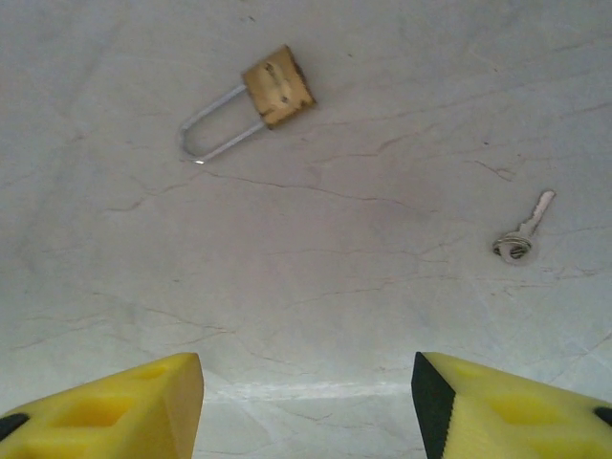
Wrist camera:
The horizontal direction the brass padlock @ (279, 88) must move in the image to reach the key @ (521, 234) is right.
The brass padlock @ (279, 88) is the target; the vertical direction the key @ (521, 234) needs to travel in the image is up.
